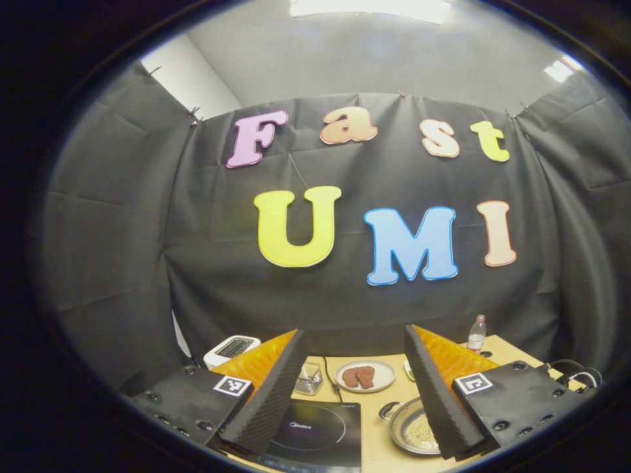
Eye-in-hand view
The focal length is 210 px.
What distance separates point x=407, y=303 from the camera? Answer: Depth: 763 mm.
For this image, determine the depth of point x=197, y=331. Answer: 852 mm.
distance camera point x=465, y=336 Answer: Roughly 691 mm from the viewpoint.
